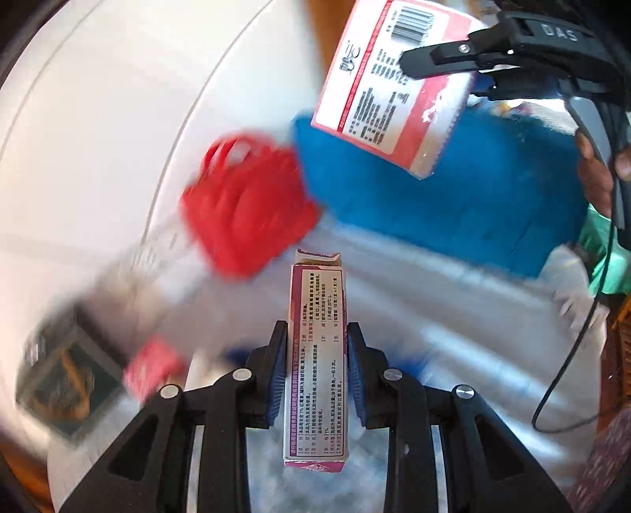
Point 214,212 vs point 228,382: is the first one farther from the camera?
Yes.
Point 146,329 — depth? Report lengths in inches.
It's about 18.1 inches away.
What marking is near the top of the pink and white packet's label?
A black barcode
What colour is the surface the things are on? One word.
White
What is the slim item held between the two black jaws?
A small printed carton
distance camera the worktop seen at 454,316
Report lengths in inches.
13.7 inches or so.
